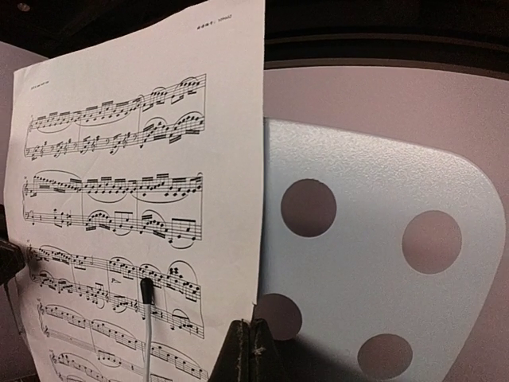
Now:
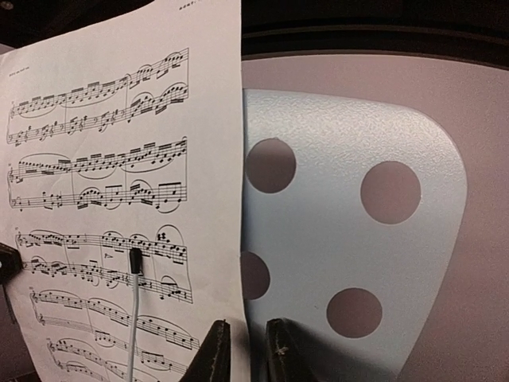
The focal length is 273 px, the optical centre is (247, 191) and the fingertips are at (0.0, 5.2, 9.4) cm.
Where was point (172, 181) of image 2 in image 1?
[186, 217]
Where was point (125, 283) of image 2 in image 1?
[133, 309]
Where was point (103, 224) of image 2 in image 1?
[112, 249]
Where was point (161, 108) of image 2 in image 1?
[175, 137]
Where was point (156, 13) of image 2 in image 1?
[172, 32]
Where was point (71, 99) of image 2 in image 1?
[85, 117]
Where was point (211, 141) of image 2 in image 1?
[228, 179]
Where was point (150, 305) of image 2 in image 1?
[160, 334]
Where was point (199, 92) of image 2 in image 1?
[216, 125]
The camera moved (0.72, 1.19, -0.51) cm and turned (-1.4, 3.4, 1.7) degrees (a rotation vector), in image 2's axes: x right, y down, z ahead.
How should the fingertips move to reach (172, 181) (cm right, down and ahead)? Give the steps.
Same point in image 1: (186, 217)
Lens distortion: small
With the camera's turn undone = (186, 217) rotated by (1.4, -3.4, -1.7) degrees = (170, 213)
Parallax in y = 213 - 181 = 32 px
Pixels from centre = 213 - 191 = 22 px
Depth = (focal length * move down - pixels from centre * move ahead) / parallax = (273 * 1.19 - 22 * (-0.51)) / 32 = (324.87 - (-11.22)) / 32 = 336.09 / 32 = 10.5 cm
Right of the camera = (x - centre x) * depth / focal length = (172 - 247) * 10.5 / 273 = -2.9 cm
Down from the camera = (y - centre y) * depth / focal length = (181 - 191) * 10.5 / 273 = -0.4 cm
Offset = (right, down, depth) - fingertips = (-2.9, -0.4, 10.5) - (0.0, 5.2, 9.4) = (-2.9, -5.6, 1.1) cm
Between the fingers? no
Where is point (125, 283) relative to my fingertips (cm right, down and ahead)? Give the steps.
Same point in image 1: (133, 309)
Lens distortion: too large to triangulate
Estimated depth ≈ 12.8 cm
Right of the camera ≈ -6.4 cm
Down from the camera ≈ 4.8 cm
Offset = (right, down, depth) - fingertips = (-6.4, 4.8, 12.8) - (0.0, 5.2, 9.4) = (-6.4, -0.4, 3.4) cm
Between the fingers? no
